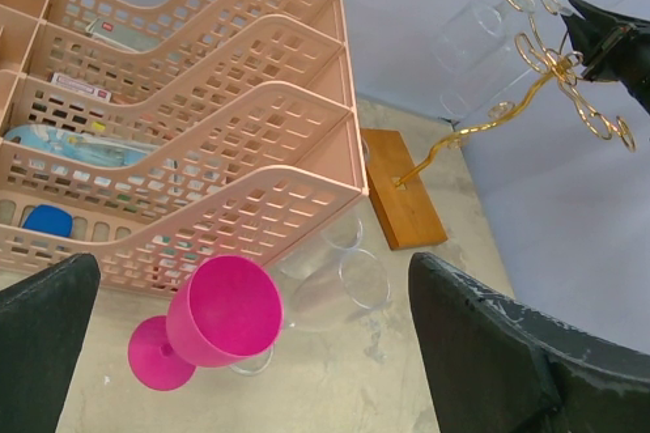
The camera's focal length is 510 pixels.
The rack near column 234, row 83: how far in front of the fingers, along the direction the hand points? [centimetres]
32.7
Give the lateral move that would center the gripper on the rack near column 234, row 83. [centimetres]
left 3.4
